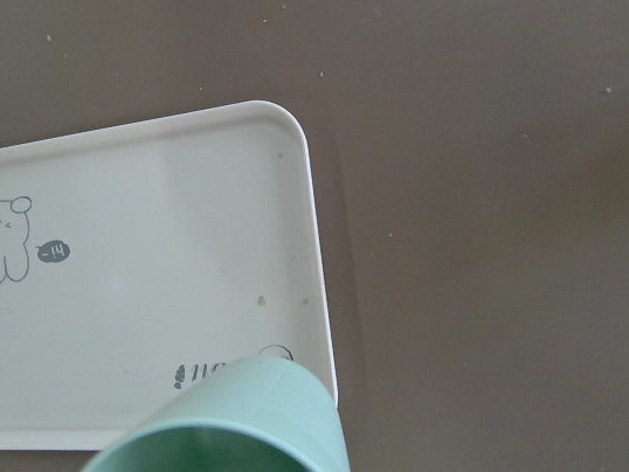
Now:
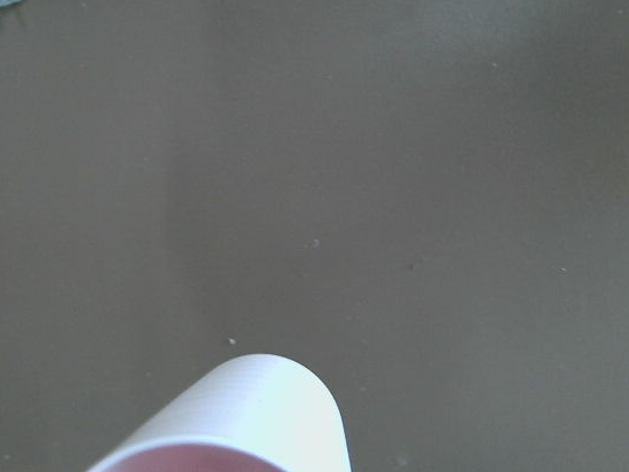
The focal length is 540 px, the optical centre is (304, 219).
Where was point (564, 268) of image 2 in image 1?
out of view
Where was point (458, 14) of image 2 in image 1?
out of view
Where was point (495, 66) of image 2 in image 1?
out of view
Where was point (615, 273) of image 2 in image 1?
out of view
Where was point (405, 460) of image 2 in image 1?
out of view
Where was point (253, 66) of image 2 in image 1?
out of view
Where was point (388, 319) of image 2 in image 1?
out of view
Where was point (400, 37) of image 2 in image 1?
out of view
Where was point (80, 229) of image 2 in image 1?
[442, 21]
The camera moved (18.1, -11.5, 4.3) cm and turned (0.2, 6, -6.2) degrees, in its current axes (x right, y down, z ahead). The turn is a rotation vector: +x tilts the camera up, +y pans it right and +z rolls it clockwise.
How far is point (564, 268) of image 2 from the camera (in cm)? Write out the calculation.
Same point in image 1: out of view, so can't triangulate
Estimated depth ≈ 25.0 cm
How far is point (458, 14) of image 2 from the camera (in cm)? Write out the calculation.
Same point in image 1: out of view, so can't triangulate
Estimated depth ≈ 25.8 cm
